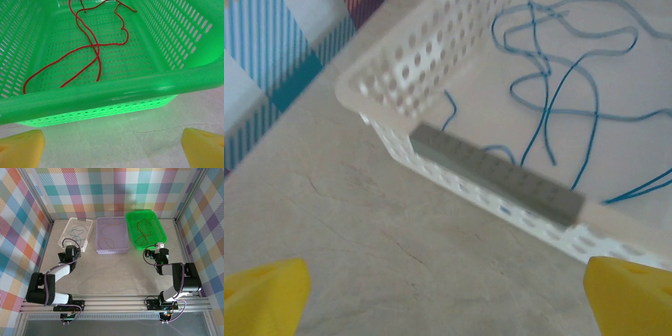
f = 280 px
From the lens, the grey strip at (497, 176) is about 11.2 cm away.
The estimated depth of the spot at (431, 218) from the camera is 19.6 cm.
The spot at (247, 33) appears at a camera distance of 27.4 cm.
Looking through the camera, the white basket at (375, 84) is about 17.7 cm away.
